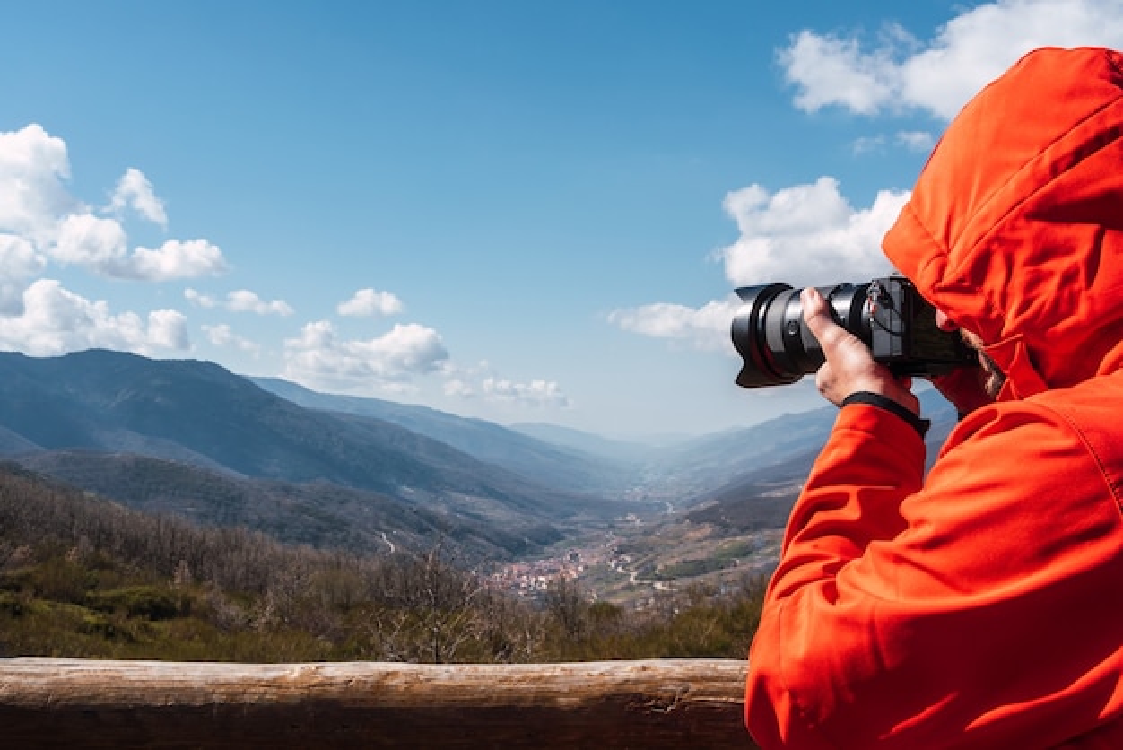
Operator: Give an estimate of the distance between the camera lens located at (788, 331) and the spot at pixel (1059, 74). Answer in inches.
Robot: 14.7 inches.
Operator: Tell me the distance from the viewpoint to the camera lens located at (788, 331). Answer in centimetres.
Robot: 118.6 centimetres.
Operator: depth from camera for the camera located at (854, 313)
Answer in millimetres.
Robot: 1114 millimetres.
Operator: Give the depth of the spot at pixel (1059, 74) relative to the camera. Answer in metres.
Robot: 0.882 metres.
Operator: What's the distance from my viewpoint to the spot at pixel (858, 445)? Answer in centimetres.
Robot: 97.3 centimetres.
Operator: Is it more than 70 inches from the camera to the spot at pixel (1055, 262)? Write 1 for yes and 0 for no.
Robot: 0
